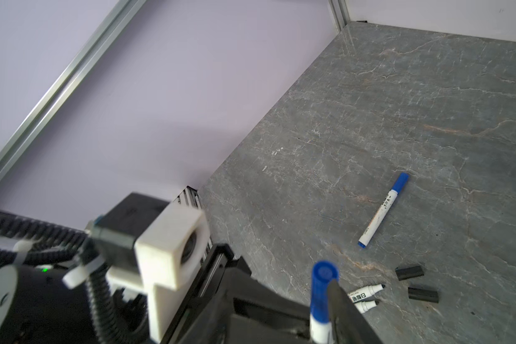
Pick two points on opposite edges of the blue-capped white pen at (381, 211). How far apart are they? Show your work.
Actual size ≈ 14.1 cm
Opposite edges: (360, 246), (406, 173)
Size in pixels = √((406 − 360)² + (246 − 173)²) = 86 px
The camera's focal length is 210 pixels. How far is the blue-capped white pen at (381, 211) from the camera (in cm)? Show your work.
Distance from the camera = focal length × actual size / size in pixels = 210 × 14.1 / 86 = 34.4 cm
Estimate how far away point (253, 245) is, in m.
0.481
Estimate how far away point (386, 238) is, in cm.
34.1
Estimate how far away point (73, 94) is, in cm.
46.9
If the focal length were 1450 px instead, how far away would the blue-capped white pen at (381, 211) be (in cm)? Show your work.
Distance from the camera = focal length × actual size / size in pixels = 1450 × 14.1 / 86 = 237.7 cm
